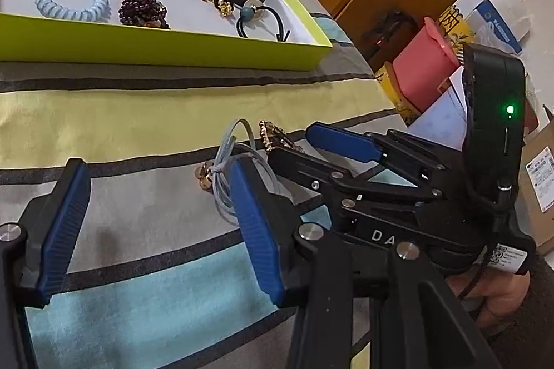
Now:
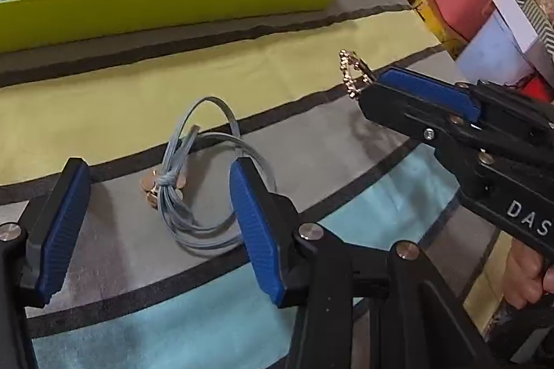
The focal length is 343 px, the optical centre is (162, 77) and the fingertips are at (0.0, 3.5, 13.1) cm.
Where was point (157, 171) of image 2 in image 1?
[207, 164]
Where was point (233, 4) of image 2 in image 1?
[248, 58]
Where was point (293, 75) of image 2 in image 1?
[286, 115]
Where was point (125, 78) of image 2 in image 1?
[178, 99]
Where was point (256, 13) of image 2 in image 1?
[263, 67]
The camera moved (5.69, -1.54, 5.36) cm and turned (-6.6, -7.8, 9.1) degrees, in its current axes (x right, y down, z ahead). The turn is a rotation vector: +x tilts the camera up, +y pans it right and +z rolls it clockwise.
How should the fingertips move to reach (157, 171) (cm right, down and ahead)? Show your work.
In image 1: (207, 164)
Lens distortion: small
Without the rotation = (207, 164) rotated by (6.6, 7.8, -9.1) degrees = (264, 113)
Shift in x = 264 - 157 = 107 px
Pixels from centre = 264 - 162 = 102 px
Depth = (focal length · move right - pixels from centre · move ahead) / shift = (343 · 5.69 - 102 · 5.36) / 107 = (1951.67 - 546.72) / 107 = 1404.95 / 107 = 13.1 cm
Right of the camera = (x - centre x) · depth / focal length = (157 - 162) · 13.1 / 343 = -0.2 cm
Down from the camera = (y - centre y) · depth / focal length = (171 - 77) · 13.1 / 343 = 3.6 cm
From the fingertips = (right, down, depth) - fingertips = (-0.2, 3.6, 13.1) - (0.0, 3.5, 13.1) = (-0.2, 0.1, 0.0) cm
Between the fingers? yes
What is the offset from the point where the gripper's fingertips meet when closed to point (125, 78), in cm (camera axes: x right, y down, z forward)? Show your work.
In image 1: (178, 99)
Lens distortion: small
Without the rotation = (178, 99) rotated by (6.6, 7.8, -9.1) degrees = (225, 53)
Shift in x = 225 - 125 = 100 px
Pixels from centre = 225 - 162 = 63 px
Depth = (focal length · move right - pixels from centre · move ahead) / shift = (343 · 5.69 - 63 · 5.36) / 100 = (1951.67 - 337.68) / 100 = 1613.99 / 100 = 16.1 cm
Right of the camera = (x - centre x) · depth / focal length = (125 - 162) · 16.1 / 343 = -1.7 cm
Down from the camera = (y - centre y) · depth / focal length = (78 - 77) · 16.1 / 343 = 0.0 cm
From the fingertips = (right, down, depth) - fingertips = (-1.7, 0.0, 16.1) - (0.0, 3.5, 13.1) = (-1.7, -3.5, 3.0) cm
Between the fingers? no
